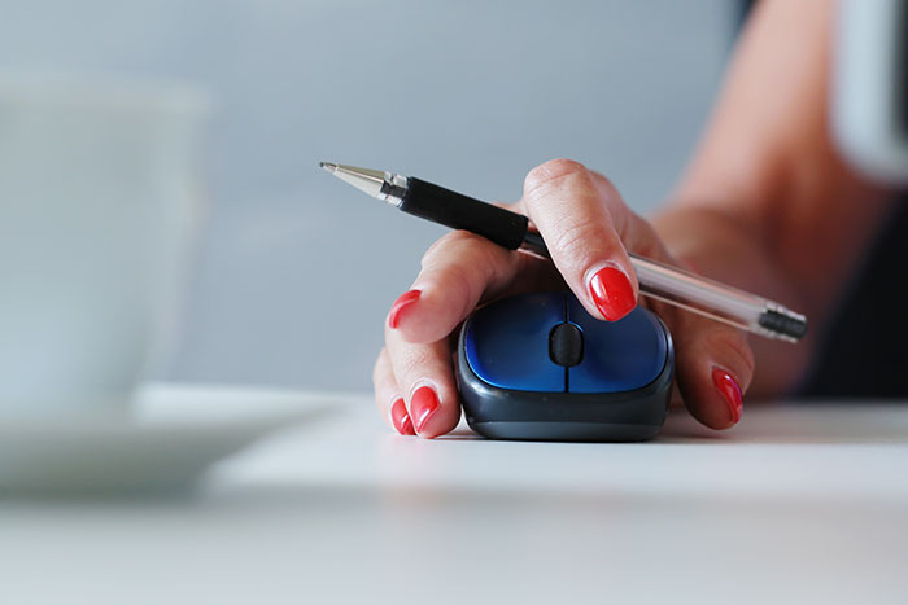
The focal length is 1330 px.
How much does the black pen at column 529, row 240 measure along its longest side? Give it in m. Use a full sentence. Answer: Taking its longest dimension, the black pen at column 529, row 240 measures about 0.146 metres.
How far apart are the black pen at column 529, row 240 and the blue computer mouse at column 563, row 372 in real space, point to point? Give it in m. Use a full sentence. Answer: The 3D distance between the black pen at column 529, row 240 and the blue computer mouse at column 563, row 372 comes to 0.056 metres.
